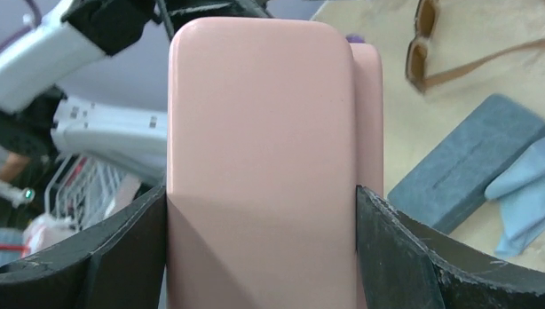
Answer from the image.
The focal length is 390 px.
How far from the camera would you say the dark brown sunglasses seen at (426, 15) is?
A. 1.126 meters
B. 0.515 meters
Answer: B
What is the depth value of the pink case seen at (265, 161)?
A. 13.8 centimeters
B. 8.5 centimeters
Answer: A
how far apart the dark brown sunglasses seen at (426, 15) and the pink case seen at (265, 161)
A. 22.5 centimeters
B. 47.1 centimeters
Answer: B
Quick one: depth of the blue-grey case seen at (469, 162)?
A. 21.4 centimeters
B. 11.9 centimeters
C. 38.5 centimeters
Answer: C
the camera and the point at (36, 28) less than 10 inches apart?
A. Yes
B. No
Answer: B
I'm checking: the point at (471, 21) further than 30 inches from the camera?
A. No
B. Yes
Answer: A
